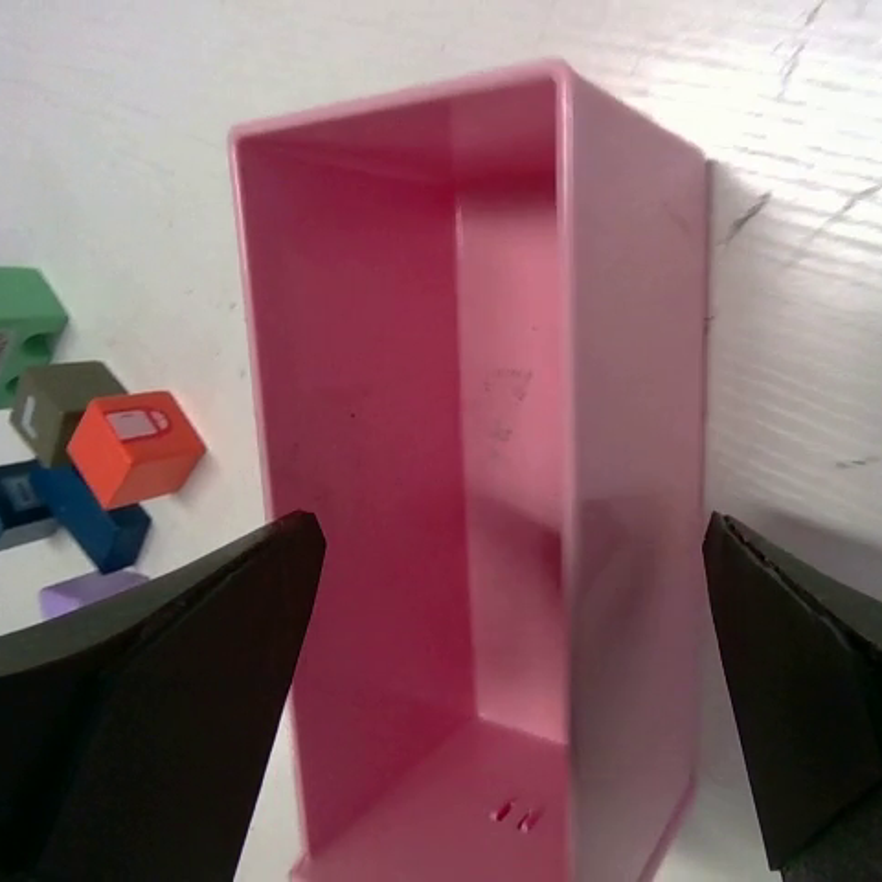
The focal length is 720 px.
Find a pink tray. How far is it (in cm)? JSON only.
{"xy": [474, 252], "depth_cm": 19.9}
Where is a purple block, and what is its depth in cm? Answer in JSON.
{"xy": [57, 596], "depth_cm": 29.0}
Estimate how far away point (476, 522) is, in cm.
21.5
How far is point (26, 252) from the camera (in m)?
0.306
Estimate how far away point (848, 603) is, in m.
0.098
